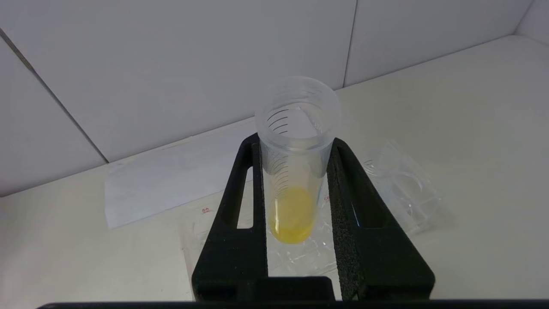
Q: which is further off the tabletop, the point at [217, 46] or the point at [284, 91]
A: The point at [284, 91].
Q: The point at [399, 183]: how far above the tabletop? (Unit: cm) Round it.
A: Approximately 0 centimeters.
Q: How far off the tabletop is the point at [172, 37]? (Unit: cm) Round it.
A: Approximately 15 centimeters.
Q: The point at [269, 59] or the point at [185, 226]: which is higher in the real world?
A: The point at [269, 59].
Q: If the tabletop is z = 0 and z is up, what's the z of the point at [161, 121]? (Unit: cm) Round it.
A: Approximately 4 centimeters.
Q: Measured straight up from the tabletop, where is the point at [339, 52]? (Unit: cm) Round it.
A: Approximately 7 centimeters.
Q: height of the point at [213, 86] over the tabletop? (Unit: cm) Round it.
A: Approximately 7 centimeters.
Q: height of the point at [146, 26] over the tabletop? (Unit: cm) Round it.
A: Approximately 17 centimeters.
